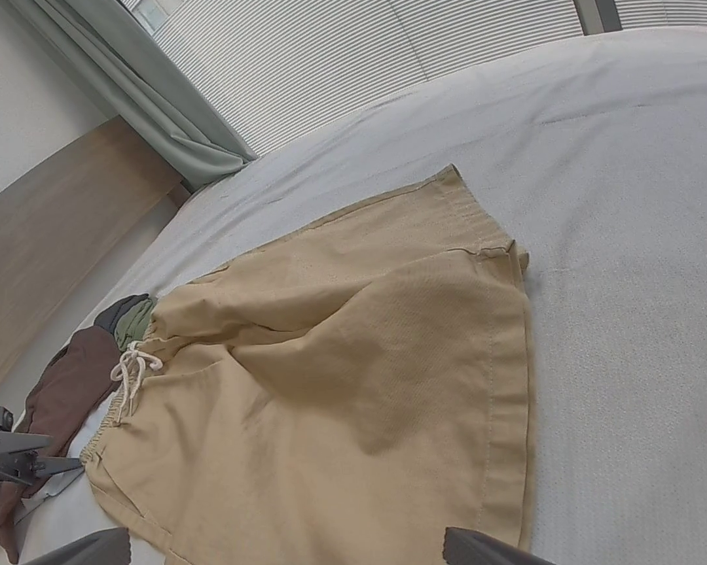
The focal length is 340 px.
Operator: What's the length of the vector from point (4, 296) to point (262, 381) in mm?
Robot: 969
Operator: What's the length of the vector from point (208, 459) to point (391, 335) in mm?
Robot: 150
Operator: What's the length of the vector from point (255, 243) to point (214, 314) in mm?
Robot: 247
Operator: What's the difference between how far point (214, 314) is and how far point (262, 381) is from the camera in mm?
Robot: 64
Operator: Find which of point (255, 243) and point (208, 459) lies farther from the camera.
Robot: point (255, 243)
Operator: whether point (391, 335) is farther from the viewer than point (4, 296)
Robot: No.
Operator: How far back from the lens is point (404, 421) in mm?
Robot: 191
